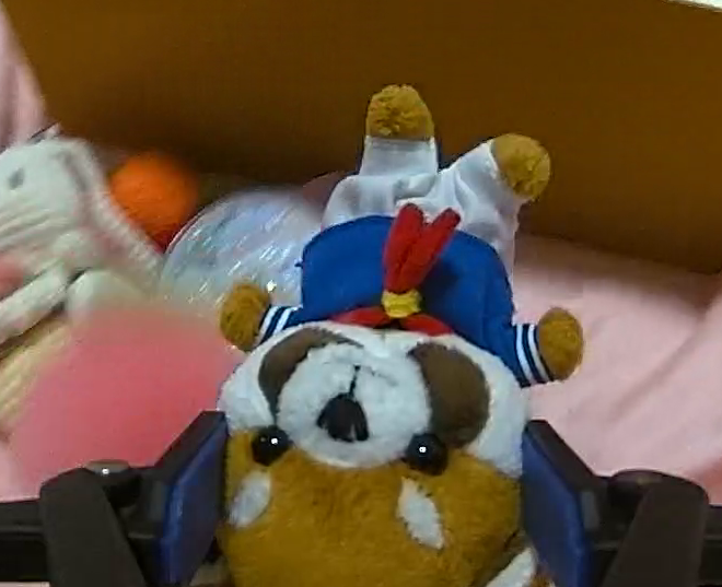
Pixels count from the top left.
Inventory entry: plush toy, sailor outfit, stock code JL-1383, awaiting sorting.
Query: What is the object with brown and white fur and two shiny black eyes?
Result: It is a plush animal toy.
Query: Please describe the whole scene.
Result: A brown and white plush animal in a blue and white sailor outfit appears upside down between the dark jaws of a gripper. Around it on a pale pink surface are a white plush toy, a blurred pink object, a round orange object and a shiny, translucent item. A brown panel stands behind them.
Query: How far is the point at <124, 272> from where the picture was taken? Round it. Spell it out.
Result: Twenty-eight centimetres
Query: How far do you reckon the sailor suit at <464, 286> is from the point at <671, 229>? Round it. Spell it out.
Result: Fifteen centimetres
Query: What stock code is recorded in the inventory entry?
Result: The recorded stock code is JL-1383.
Query: So how far away from us is the sailor suit at <464, 286> in this picture? Round it. Spell it out.
Result: Sixteen centimetres
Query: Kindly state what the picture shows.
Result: The picture shows a gripper positioned around the head of an upside-down plush animal in a sailor outfit, with other colourful items nearby on a pink surface.
Query: What's the depth of the point at <50, 341> in this frame? Round it. Spell it out.
Result: Twenty-five centimetres
